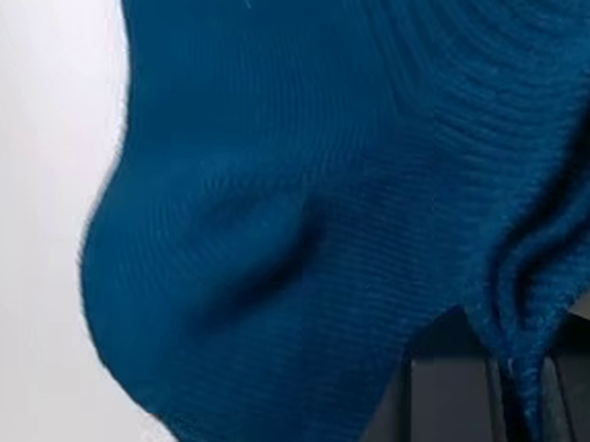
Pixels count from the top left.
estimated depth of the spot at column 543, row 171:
8.8cm
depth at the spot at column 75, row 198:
14.4cm
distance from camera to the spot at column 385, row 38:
12.3cm
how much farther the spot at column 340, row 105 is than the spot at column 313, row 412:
2.2cm
